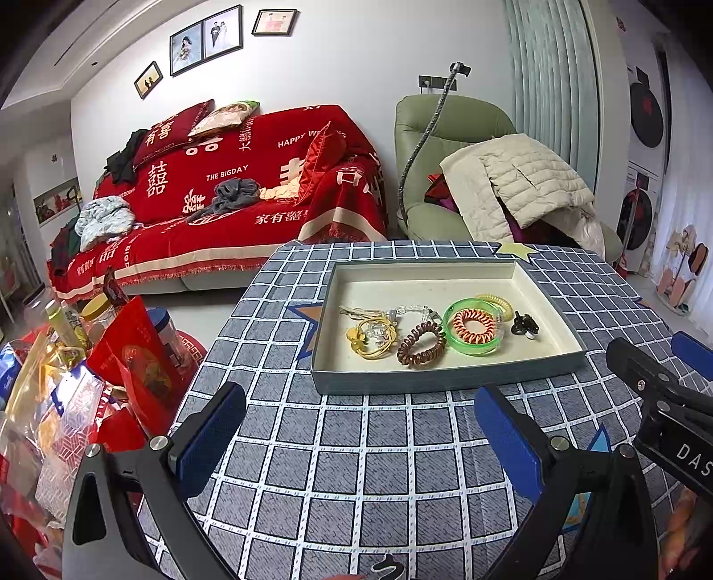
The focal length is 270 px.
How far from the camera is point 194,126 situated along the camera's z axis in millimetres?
1284

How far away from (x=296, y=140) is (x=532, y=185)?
131.0cm

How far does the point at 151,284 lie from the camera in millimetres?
1218

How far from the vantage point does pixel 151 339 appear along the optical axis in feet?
1.387

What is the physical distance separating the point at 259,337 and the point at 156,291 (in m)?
1.392

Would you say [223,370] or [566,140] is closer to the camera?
[223,370]

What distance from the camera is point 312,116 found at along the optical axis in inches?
52.27

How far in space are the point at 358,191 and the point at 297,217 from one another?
280 mm

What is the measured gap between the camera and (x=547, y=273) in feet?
1.360

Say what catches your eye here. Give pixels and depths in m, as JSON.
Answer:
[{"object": "tablecloth", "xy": [357, 482], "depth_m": 0.180}, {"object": "red packets", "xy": [134, 357], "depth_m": 0.381}]

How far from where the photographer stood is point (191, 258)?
3.614 feet

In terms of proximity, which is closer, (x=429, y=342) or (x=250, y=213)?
(x=429, y=342)

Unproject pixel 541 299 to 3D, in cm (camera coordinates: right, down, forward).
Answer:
(24.8, -0.9, 31.8)

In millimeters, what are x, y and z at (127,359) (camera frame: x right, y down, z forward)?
(-428, 100, 366)

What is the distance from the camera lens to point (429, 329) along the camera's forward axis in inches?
11.36

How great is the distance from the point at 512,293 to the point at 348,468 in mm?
333

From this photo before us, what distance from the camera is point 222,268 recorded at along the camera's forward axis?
1.120 m

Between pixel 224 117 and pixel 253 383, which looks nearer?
pixel 253 383
